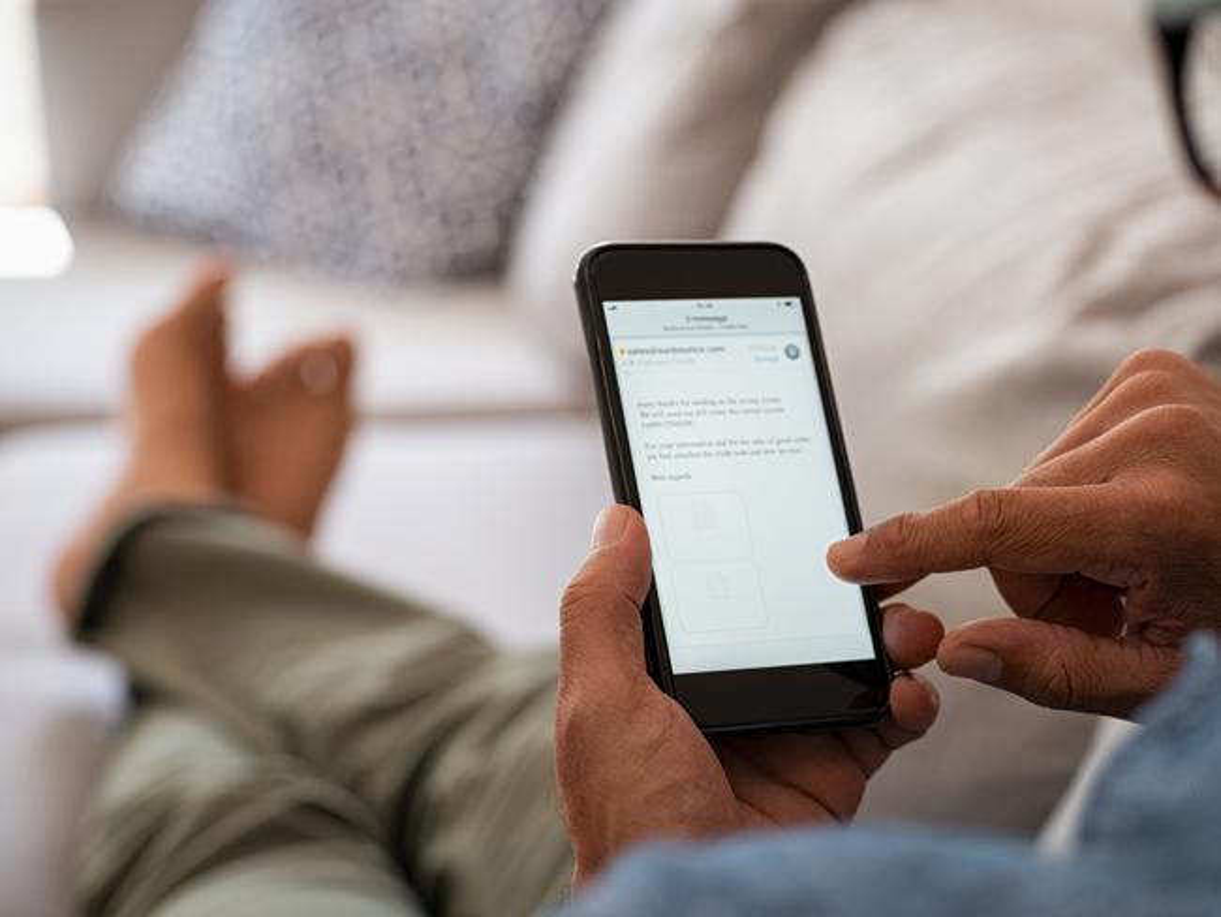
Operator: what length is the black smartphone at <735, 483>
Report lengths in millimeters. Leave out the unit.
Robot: 132
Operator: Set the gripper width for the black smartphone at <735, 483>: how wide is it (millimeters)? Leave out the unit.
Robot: 61
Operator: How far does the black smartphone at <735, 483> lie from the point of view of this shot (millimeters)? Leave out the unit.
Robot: 720
